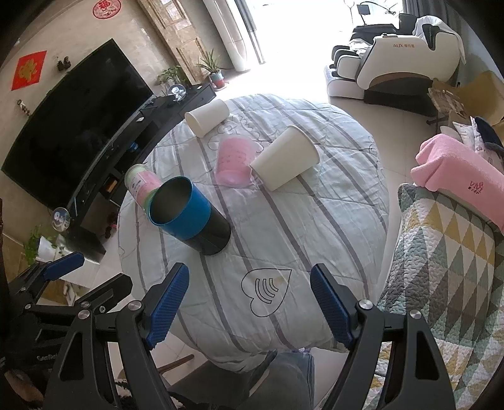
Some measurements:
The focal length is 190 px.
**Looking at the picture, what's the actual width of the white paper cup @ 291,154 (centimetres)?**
5.9 cm

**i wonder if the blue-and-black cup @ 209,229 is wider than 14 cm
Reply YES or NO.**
NO

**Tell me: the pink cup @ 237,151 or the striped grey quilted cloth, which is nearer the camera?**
the striped grey quilted cloth

